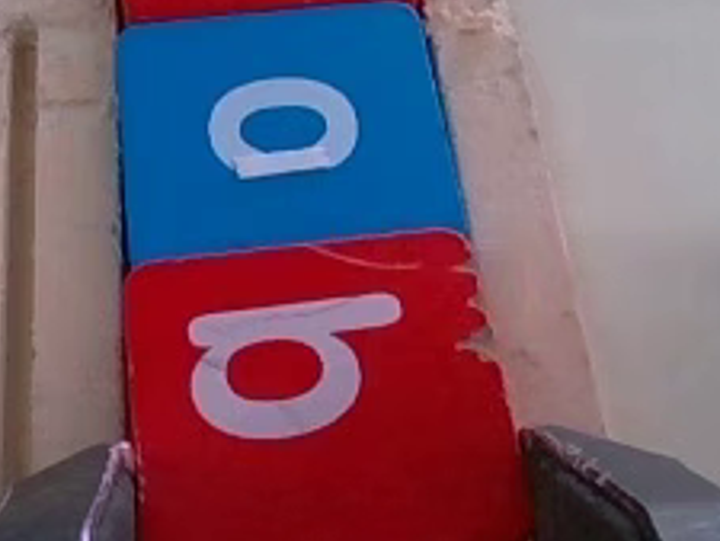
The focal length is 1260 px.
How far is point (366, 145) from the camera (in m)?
0.122
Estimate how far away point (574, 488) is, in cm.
8.7
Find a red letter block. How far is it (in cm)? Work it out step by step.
Pixel: (315, 398)
Edges: (138, 445), (504, 401)
Apparent size = √((504 − 138)² + (445 − 401)²) = 369 px
True size ≈ 2.9 cm
Distance from the camera = focal length × true size ÷ apparent size = 1260 × 2.9 ÷ 369 = 9.9 cm
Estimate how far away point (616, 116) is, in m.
0.139
